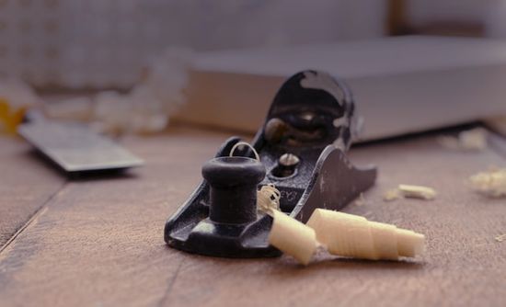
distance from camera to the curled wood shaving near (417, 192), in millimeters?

636 mm.

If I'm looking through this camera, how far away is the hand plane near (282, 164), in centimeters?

Its depth is about 58.8 cm.

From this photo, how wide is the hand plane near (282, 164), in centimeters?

Around 5.2 cm, I'd say.

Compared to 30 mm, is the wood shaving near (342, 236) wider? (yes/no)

No

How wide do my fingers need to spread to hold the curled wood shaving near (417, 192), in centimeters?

Probably around 0.7 cm.

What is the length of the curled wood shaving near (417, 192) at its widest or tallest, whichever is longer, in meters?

Probably 0.021 m.

